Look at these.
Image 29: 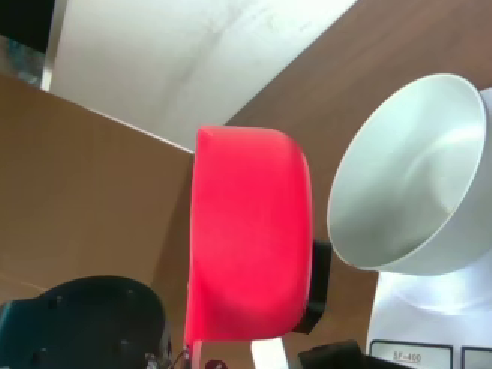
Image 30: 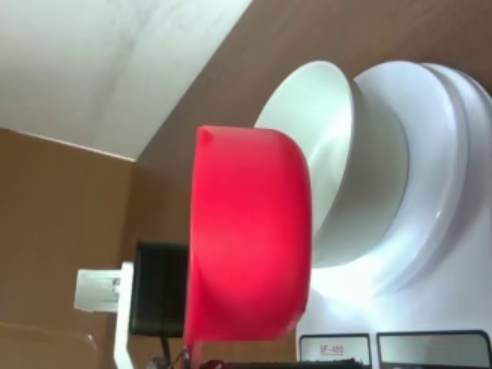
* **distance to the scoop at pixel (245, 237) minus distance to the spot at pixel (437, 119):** -15.1 cm
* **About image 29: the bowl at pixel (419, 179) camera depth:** 33.8 cm
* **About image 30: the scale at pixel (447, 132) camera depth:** 24.6 cm
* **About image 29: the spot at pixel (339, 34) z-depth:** 66.9 cm
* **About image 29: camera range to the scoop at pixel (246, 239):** 10.5 cm
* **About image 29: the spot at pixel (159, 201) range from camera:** 108.0 cm
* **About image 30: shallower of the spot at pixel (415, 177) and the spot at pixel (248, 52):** the spot at pixel (415, 177)
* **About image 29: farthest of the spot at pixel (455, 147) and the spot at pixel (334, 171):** the spot at pixel (334, 171)
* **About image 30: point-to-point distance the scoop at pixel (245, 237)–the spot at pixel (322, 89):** 20.7 cm
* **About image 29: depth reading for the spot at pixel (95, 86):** 100.0 cm
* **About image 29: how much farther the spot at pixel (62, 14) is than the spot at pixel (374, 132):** 48.9 cm
